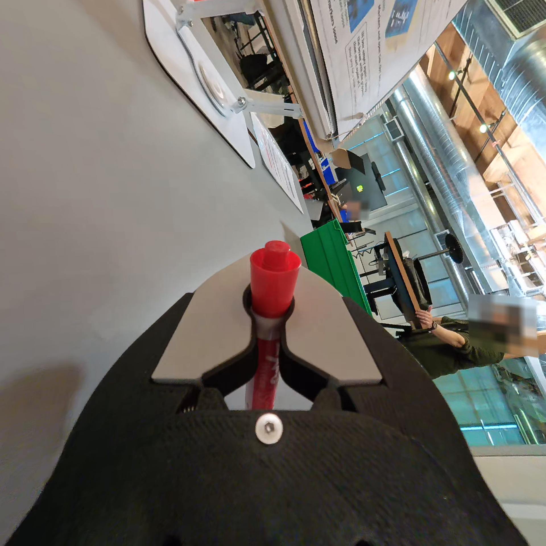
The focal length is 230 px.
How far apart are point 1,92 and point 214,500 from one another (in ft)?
0.61

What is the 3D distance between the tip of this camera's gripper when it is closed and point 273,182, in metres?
0.44

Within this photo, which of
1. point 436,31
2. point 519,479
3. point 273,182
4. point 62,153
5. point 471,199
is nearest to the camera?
point 62,153

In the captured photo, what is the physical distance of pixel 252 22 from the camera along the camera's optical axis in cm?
345.9

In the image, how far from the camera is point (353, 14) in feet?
0.83

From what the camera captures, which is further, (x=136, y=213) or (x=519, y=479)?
(x=519, y=479)

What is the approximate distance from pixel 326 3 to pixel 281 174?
410 mm

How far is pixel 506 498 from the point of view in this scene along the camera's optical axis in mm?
2287

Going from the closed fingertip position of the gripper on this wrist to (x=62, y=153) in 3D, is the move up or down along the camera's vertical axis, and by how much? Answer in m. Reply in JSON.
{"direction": "up", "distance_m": 0.057}

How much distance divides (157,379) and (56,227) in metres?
0.10

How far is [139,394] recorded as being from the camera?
6.0cm

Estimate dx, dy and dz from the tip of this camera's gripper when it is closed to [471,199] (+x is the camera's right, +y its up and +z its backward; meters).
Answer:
(3.478, 1.279, -3.870)

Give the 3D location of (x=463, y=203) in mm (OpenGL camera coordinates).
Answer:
(3607, 1317, -4340)

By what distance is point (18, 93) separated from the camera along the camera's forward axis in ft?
0.38

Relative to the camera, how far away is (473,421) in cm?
438.6

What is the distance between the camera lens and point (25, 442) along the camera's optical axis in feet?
0.27

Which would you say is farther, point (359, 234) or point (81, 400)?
point (359, 234)

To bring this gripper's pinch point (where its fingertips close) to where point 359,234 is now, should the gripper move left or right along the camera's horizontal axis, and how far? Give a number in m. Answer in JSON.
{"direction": "right", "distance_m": 1.657}

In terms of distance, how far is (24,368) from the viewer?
88 millimetres

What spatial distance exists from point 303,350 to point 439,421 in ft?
0.12

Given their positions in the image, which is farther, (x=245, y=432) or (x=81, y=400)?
(x=81, y=400)

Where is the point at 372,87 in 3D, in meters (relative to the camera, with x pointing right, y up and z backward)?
(0.153, 0.285, -0.351)

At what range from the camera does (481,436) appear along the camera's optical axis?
4.15 meters

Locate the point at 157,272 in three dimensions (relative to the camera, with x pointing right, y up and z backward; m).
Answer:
(-0.080, 0.000, -0.158)

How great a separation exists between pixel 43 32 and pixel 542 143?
3.44 meters

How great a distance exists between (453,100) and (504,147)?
1572mm

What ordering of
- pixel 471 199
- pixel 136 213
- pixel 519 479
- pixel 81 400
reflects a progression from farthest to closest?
1. pixel 471 199
2. pixel 519 479
3. pixel 136 213
4. pixel 81 400
